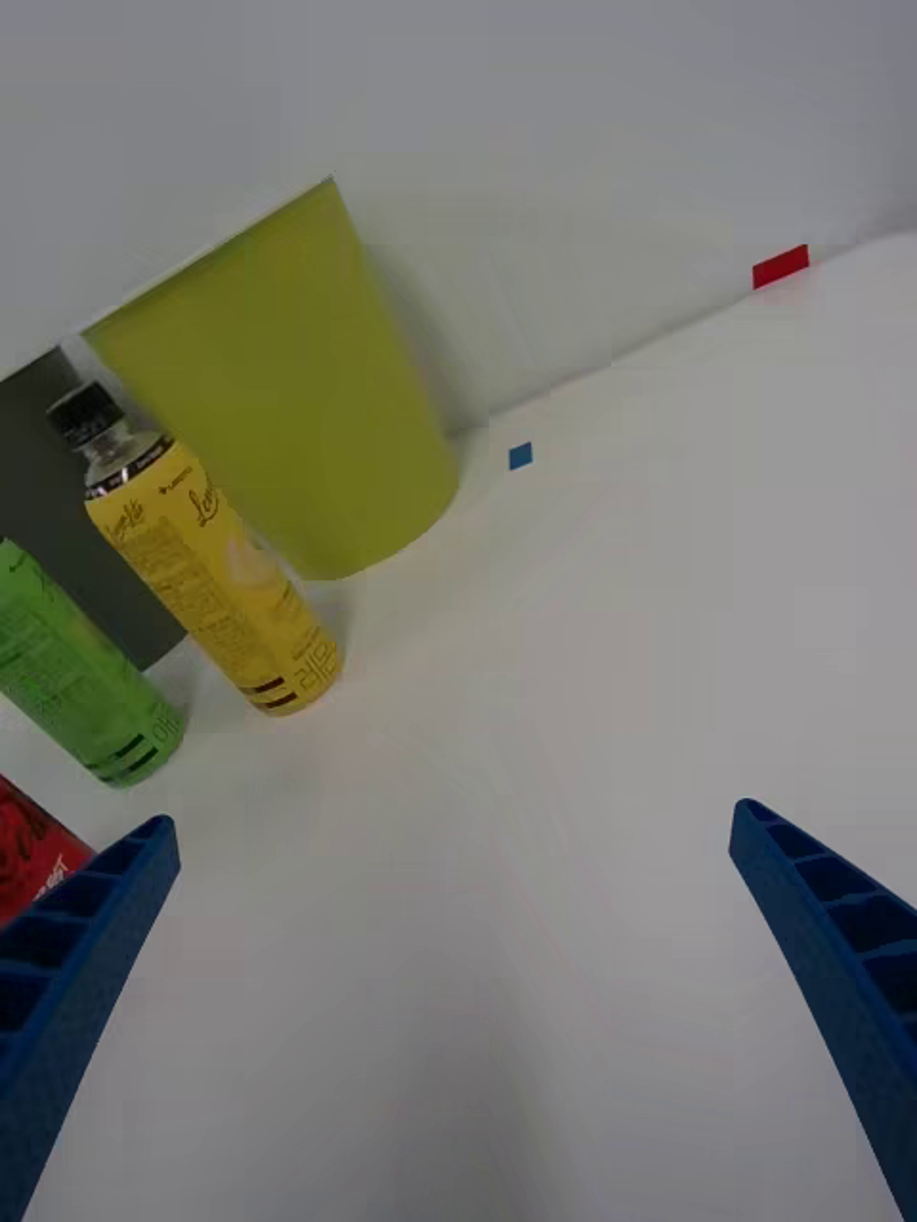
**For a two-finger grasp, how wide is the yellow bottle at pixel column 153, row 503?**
2 in, roughly.

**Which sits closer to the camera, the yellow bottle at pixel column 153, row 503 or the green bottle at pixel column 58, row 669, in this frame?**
Closer: the yellow bottle

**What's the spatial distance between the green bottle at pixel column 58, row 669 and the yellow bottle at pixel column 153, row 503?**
~5 in

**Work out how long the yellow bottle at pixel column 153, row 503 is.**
Roughly 8 in at its longest.

